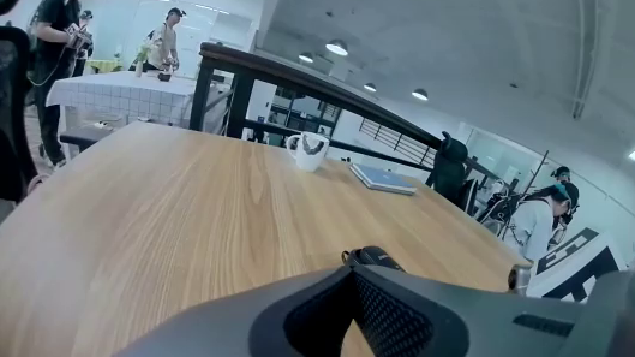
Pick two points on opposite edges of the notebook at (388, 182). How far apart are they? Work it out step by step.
Real span ≈ 23.2 cm
Edges: (352, 172), (415, 190)
Span in pixels = √((415 − 352)² + (190 − 172)²) = 66 px
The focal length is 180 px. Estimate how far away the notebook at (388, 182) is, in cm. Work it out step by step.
Distance = focal length × real span ÷ span in pixels = 180 × 23.2 ÷ 66 = 63.3 cm
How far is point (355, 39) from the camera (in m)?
3.846
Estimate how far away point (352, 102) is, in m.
0.745
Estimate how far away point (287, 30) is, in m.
3.852
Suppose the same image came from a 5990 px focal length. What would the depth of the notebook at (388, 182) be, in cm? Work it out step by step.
Distance = focal length × real span ÷ span in pixels = 5990 × 23.2 ÷ 66 = 2105.6 cm
